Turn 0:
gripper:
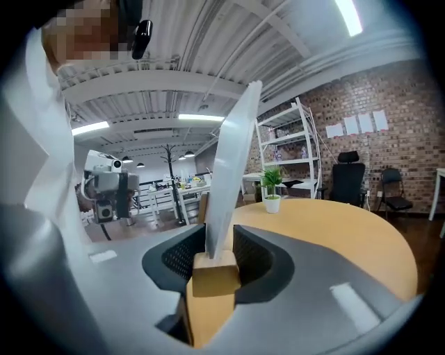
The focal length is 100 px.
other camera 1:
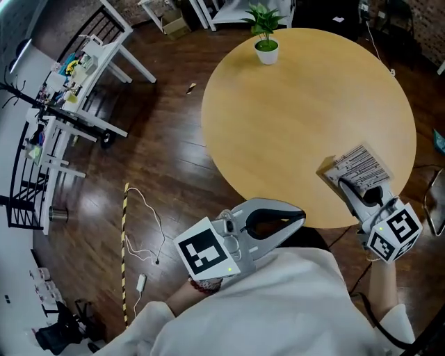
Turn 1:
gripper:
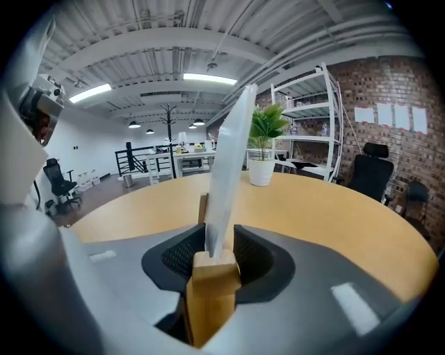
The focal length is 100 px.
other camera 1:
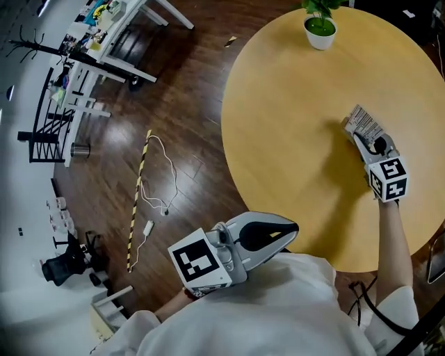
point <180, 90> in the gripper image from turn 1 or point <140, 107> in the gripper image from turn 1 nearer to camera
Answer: Should be point <180, 90> in the gripper image from turn 1.
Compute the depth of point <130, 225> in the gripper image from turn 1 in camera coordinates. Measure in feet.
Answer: 0.6 feet, roughly.
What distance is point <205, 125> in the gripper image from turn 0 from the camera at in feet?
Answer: I'd estimate 12.4 feet.
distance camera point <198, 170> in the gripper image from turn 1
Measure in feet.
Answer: Approximately 12.6 feet.
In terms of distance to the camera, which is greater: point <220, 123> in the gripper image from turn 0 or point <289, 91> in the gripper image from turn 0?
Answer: Looks like point <220, 123> in the gripper image from turn 0.
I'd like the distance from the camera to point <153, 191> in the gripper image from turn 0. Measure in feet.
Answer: Point <153, 191> in the gripper image from turn 0 sits about 7.2 feet away.
